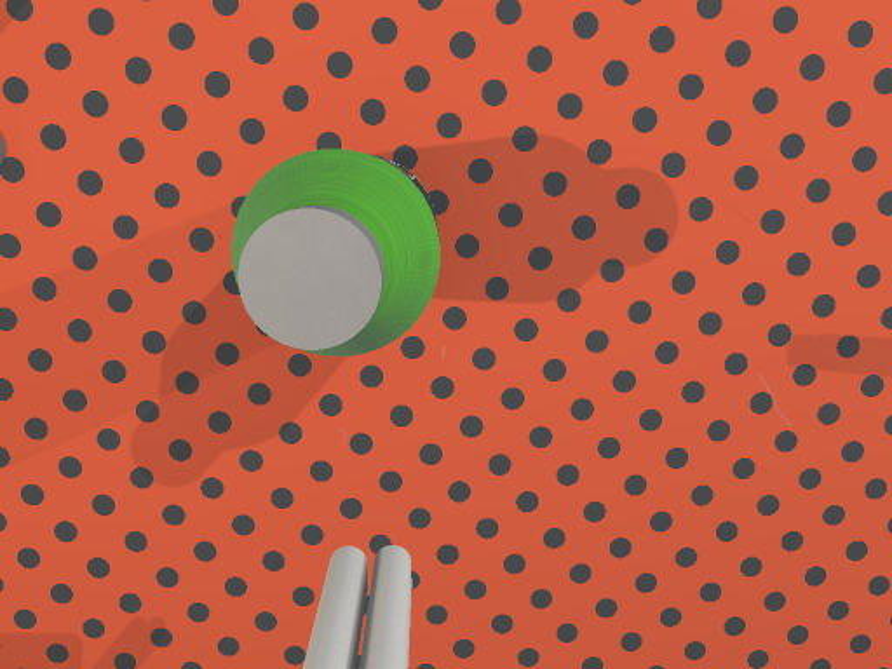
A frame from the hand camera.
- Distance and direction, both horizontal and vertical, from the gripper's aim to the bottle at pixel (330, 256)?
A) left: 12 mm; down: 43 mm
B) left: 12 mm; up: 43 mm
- B)
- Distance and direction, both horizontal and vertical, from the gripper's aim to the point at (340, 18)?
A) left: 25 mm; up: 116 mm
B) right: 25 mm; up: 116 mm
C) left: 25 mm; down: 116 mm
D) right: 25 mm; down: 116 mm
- A)
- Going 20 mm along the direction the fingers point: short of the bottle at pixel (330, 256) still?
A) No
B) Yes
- B)
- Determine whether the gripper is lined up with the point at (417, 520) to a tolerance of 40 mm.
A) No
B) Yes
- A)
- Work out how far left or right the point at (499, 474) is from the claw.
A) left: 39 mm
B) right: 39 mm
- B)
